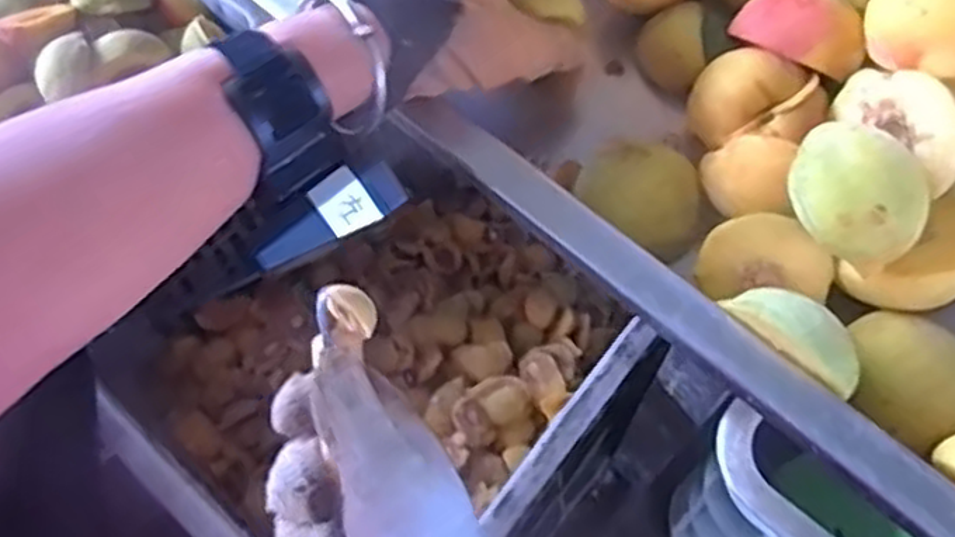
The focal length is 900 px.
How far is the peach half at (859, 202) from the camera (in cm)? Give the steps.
Opposite edges: (859, 123), (859, 266)
True size ≈ 5.9 cm
Apparent size = 266 - 123 = 143 px
Distance = focal length × true size / apparent size = 900 × 5.9 / 143 = 37.1 cm
